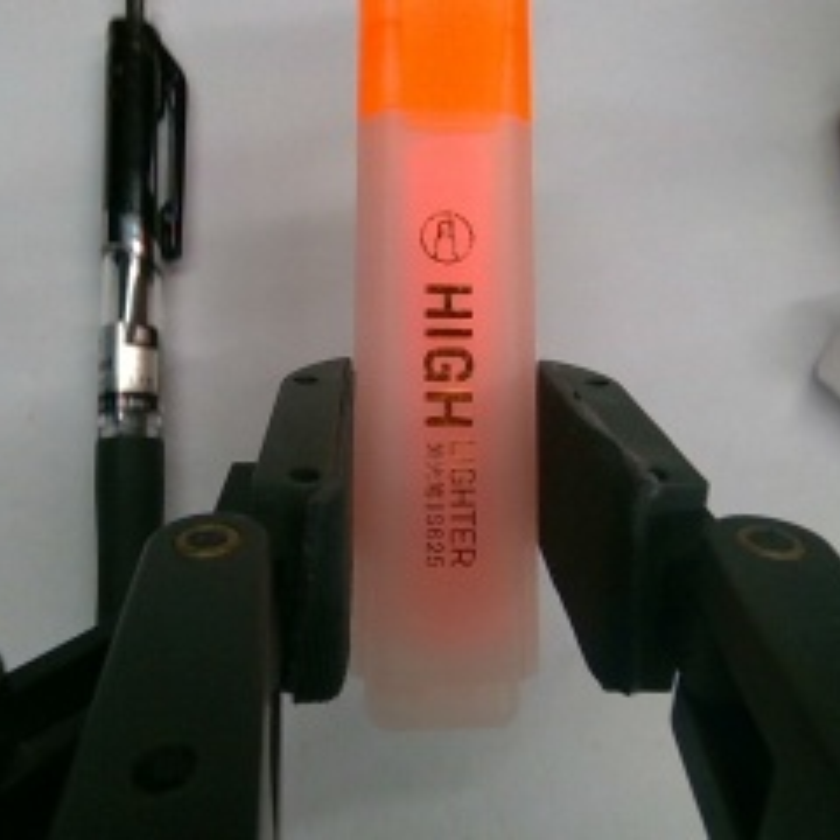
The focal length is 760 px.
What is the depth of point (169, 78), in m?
0.15
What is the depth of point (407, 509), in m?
0.10
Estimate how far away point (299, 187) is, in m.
0.16
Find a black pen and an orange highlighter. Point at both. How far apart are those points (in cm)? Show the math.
Black pen: at (148, 78), depth ~ 14.9 cm
Orange highlighter: at (446, 323), depth ~ 9.2 cm
Offset in the image plane ~ 7.8 cm
Depth offset = 14.9 - 9.2 = 5.7 cm
Distance = sqrt(offset in the image plane**2 + depth offset**2) = sqrt(7.8**2 + 5.7**2) = 9.7 cm
